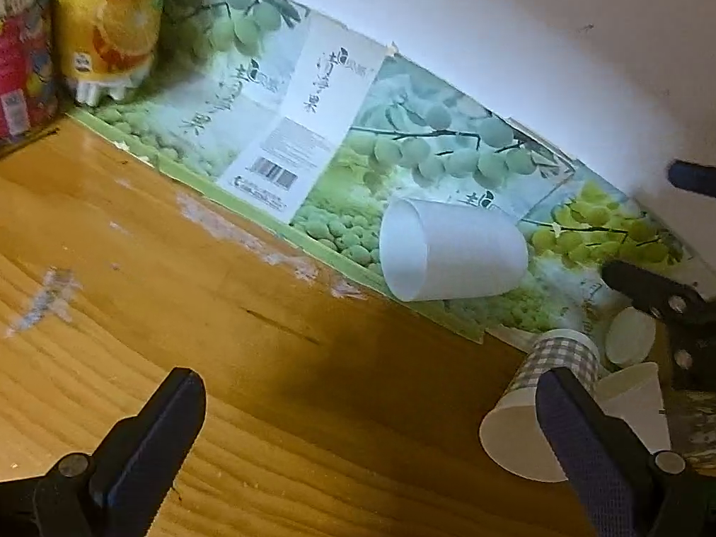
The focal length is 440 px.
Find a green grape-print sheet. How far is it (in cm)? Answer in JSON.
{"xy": [365, 141], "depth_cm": 33.1}
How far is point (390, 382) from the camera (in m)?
0.25
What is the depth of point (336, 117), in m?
0.32
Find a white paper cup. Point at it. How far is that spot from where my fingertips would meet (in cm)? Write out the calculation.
Where the fingertips would meet: pixel (364, 367), depth ≈ 13.1 cm
White paper cup: pixel (453, 251), depth ≈ 25.5 cm
Forward = object depth - fingertip depth = 25.5 - 13.1 = 12.4 cm
Right of the fingertips ≈ 5.3 cm
Down from the fingertips ≈ -3.6 cm
Straight-line distance = √(forward² + right² + down²) = √(12.4² + 5.3² + (-3.6)²) = 14.0 cm
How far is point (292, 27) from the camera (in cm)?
27.6
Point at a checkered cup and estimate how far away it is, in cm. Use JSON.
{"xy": [519, 431], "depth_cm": 22.5}
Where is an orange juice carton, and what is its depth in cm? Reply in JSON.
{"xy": [114, 21], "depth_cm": 21.4}
